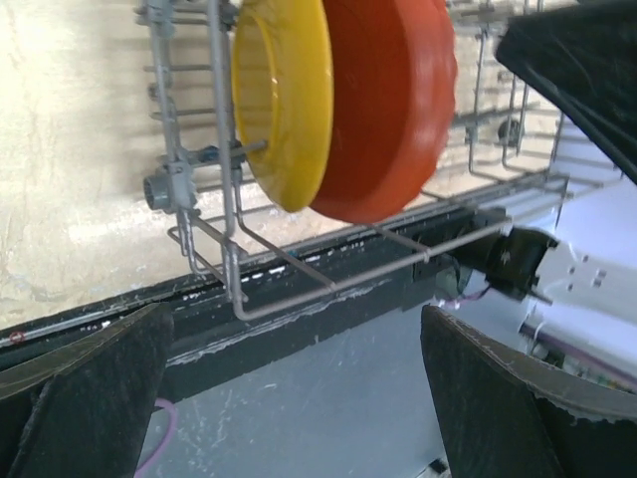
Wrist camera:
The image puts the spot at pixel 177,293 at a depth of 38.9 centimeters.
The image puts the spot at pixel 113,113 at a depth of 31.1 centimeters.
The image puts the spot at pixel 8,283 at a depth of 30.5 centimeters.
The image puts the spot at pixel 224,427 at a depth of 46.6 centimeters.
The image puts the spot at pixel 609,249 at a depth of 73.4 centimeters.
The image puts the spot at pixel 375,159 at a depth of 24.0 centimeters.
